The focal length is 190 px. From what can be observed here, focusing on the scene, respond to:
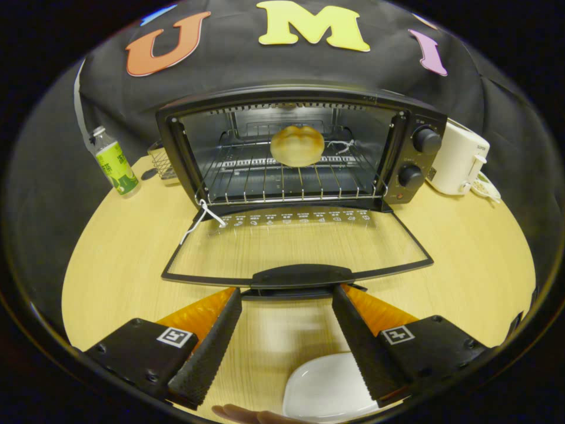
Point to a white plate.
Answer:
(325, 388)

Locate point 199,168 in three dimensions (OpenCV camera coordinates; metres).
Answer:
(-0.102, -0.062, 0.218)

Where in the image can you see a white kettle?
(458, 162)

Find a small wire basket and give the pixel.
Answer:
[162,162]

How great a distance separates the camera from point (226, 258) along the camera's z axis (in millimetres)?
230

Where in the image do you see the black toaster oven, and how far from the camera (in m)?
(410, 147), 0.180 m

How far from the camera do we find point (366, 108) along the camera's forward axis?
0.492ft

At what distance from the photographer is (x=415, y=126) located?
15.7 centimetres

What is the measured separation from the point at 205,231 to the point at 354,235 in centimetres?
21.1

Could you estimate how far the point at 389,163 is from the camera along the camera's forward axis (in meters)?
0.21

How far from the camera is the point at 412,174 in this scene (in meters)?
0.20

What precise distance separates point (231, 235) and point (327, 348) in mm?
201

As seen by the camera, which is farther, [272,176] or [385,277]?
[272,176]

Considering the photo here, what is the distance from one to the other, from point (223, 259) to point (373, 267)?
7.36 inches

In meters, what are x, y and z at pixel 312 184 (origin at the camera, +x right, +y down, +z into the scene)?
(0.043, -0.045, 0.272)

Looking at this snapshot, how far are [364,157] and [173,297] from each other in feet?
1.15

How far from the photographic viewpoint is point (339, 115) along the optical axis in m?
0.34

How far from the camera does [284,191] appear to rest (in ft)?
0.87

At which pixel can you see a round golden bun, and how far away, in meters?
(297, 145), 0.196 meters

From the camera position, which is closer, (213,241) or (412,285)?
(412,285)

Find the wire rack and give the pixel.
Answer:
[287, 179]

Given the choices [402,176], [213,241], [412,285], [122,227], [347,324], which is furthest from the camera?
[122,227]

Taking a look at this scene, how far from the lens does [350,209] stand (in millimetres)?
285
